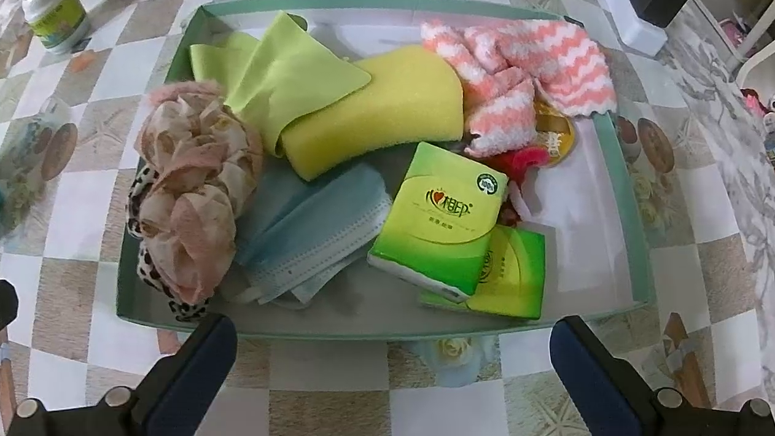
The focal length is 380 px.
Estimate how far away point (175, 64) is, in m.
0.215
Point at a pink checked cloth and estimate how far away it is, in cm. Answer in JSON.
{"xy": [504, 65], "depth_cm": 20.5}
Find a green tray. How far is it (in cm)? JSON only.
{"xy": [364, 303], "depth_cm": 19.2}
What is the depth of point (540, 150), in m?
0.188
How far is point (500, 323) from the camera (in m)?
0.186
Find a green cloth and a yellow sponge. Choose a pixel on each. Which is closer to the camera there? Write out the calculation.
Green cloth: pixel (279, 78), depth ≈ 21.1 cm
Yellow sponge: pixel (412, 98), depth ≈ 18.1 cm
Comparison: 18.1 < 21.1
Answer: yellow sponge
